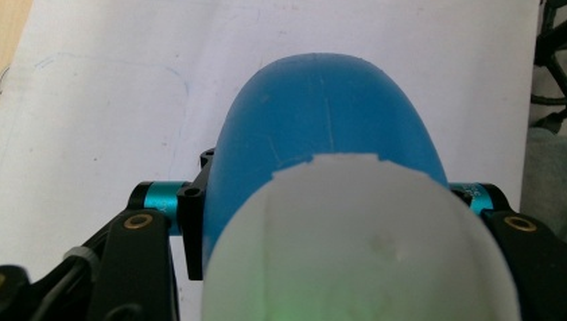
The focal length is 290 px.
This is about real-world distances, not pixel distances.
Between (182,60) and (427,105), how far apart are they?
23.5 cm

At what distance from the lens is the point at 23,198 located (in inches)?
11.22

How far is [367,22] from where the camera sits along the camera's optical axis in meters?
0.274

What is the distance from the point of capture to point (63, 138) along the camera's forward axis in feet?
0.950

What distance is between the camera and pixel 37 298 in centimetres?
6.9

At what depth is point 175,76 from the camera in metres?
0.286

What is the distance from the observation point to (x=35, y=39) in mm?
309

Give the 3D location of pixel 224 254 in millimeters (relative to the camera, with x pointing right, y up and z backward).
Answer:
(-13, -21, -64)

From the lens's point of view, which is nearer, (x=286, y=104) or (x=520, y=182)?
(x=286, y=104)

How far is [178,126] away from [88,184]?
104 millimetres

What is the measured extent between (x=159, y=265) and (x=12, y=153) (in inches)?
13.04

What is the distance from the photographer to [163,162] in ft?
0.904

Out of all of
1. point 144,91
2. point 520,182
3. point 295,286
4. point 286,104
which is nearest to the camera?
point 295,286

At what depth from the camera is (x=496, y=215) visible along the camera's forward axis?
0.087 metres

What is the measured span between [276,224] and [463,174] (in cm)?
24.0

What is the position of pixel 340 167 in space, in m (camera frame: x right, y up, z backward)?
(0.014, -0.002, -0.072)

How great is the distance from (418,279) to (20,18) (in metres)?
0.481

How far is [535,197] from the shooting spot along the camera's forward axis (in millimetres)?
317

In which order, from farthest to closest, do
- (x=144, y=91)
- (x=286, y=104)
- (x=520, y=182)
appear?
(x=144, y=91) → (x=520, y=182) → (x=286, y=104)

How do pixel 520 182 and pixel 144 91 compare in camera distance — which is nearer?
pixel 520 182

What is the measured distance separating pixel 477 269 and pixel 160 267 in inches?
2.77

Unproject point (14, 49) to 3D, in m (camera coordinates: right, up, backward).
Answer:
(-0.312, 0.129, -0.338)
